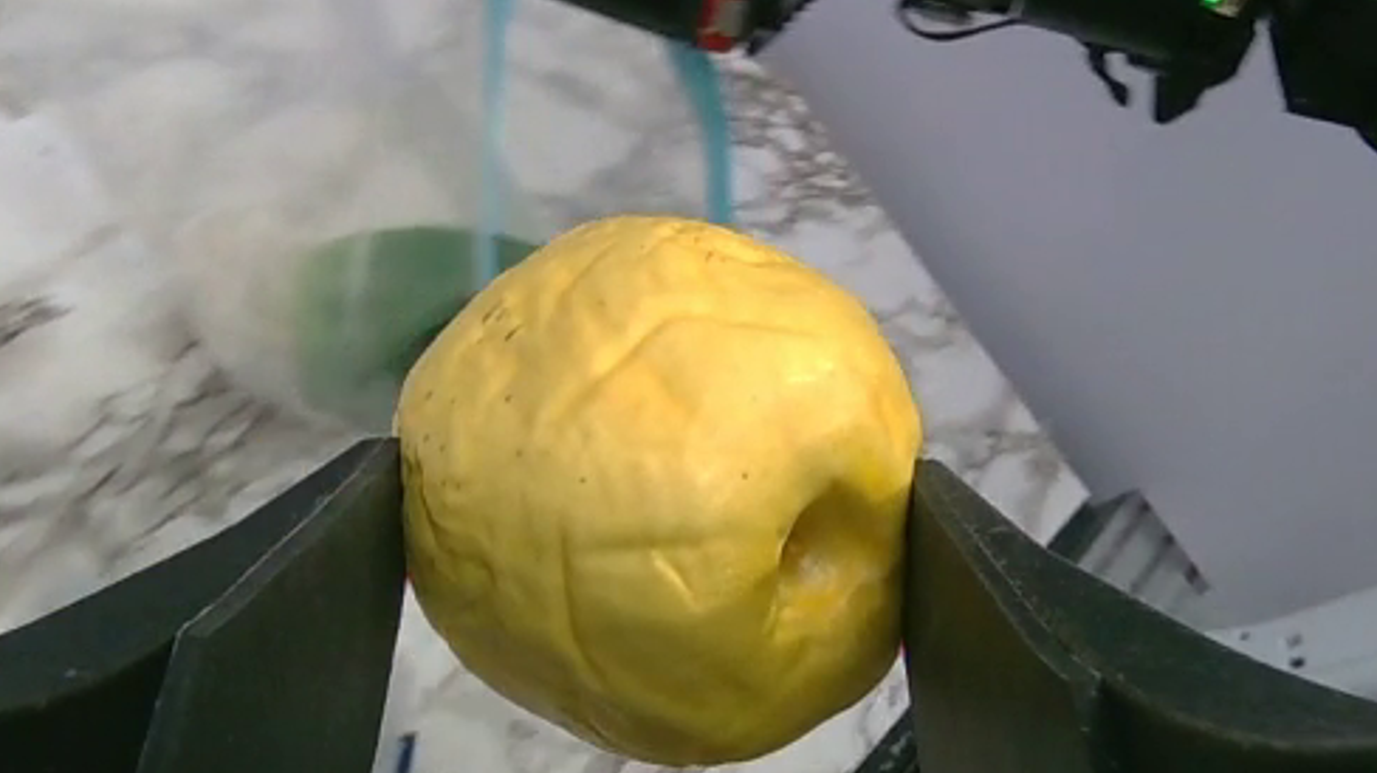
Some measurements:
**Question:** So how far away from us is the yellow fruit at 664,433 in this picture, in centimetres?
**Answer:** Approximately 11.8 cm.

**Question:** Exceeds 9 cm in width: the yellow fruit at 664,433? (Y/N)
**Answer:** N.

